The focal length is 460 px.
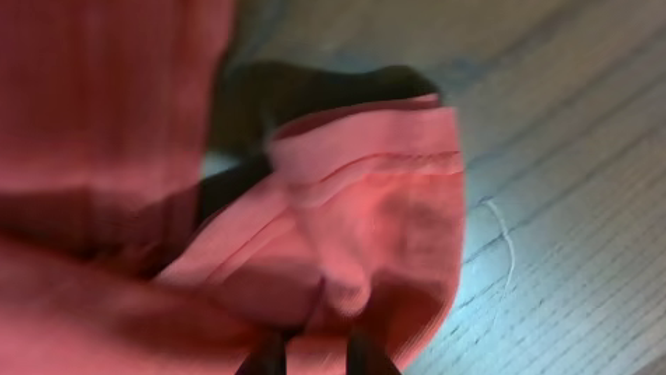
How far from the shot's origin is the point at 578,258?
160 millimetres

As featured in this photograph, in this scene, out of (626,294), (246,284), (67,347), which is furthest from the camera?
(626,294)

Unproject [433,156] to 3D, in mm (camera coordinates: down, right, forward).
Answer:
(-9, 27, 126)

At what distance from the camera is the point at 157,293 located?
0.12 meters

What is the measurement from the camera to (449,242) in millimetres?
131

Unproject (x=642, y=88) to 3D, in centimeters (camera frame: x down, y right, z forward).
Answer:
(-2.9, 9.1, 13.8)

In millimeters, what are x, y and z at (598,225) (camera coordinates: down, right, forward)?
(13, 89, 156)

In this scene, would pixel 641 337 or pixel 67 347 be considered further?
pixel 641 337

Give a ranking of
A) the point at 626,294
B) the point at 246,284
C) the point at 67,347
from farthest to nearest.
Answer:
the point at 626,294 > the point at 246,284 > the point at 67,347

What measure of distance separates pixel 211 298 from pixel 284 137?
5.3 centimetres

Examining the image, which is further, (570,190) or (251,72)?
(570,190)

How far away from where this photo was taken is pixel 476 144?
136 millimetres

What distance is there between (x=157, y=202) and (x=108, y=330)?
3.5 centimetres

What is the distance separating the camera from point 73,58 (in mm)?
98

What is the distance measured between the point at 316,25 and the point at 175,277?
0.253ft

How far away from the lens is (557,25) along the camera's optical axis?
12.6cm

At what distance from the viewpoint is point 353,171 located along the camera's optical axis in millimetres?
120

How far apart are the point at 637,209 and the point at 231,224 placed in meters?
0.13

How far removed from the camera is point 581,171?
0.15 meters

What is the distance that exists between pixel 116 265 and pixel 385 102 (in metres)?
0.08

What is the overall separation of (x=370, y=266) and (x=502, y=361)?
8.1 centimetres

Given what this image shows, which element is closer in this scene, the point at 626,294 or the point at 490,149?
the point at 490,149

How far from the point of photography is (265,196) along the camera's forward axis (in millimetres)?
121
